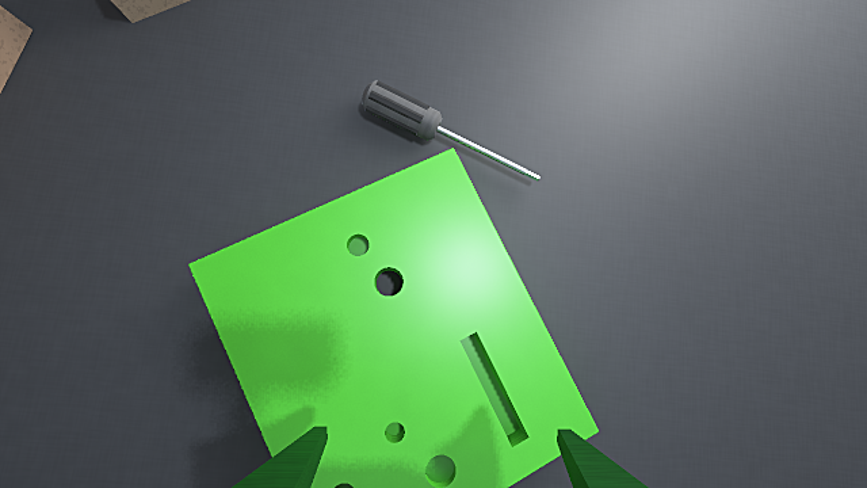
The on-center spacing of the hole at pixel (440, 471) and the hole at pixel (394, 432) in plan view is 31 millimetres.
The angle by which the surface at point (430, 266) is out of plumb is 90 deg.
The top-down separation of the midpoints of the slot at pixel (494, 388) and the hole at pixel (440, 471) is 50 millimetres.
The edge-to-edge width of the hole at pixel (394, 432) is 10 millimetres.
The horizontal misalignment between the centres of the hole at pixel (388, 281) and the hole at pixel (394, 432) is 78 millimetres.
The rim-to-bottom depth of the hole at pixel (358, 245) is 11 millimetres.
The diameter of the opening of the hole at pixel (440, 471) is 16 millimetres.
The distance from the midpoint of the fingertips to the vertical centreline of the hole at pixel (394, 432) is 26 millimetres.
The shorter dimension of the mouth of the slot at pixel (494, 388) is 11 millimetres.
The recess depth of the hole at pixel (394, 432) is 12 millimetres.
